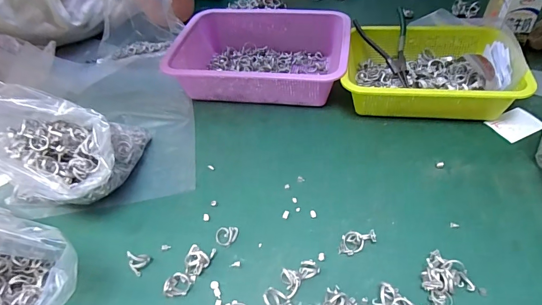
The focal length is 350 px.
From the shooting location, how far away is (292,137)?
0.55 meters

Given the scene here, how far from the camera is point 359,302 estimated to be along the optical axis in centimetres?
36.1

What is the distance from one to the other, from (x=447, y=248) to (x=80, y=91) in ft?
2.17

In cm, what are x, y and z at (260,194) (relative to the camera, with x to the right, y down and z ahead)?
(-1.4, 5.6, 47.4)

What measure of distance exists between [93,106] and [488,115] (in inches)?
25.17

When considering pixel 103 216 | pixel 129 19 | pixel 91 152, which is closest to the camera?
pixel 91 152

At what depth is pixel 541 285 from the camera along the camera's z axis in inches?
14.08

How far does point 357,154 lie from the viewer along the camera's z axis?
19.90 inches

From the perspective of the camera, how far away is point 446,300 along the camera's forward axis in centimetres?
35.3

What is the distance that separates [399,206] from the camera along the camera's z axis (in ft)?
1.45

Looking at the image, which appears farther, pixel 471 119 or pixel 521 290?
pixel 471 119

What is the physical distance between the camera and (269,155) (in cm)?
53.0

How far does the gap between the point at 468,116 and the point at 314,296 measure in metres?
0.36

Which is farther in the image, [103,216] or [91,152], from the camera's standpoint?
[103,216]

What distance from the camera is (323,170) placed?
49.4 cm

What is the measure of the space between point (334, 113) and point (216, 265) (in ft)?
0.99

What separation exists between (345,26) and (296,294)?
0.46 meters

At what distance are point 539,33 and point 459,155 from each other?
1.279 feet

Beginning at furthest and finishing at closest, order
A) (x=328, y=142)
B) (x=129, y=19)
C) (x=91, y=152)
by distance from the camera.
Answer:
(x=129, y=19) > (x=328, y=142) > (x=91, y=152)

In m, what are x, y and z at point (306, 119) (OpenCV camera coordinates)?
(0.057, -0.054, 0.572)

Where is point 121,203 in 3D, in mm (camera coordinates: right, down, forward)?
(-205, 71, 494)

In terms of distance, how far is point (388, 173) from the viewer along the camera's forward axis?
1.574 ft

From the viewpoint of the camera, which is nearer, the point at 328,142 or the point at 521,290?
the point at 521,290
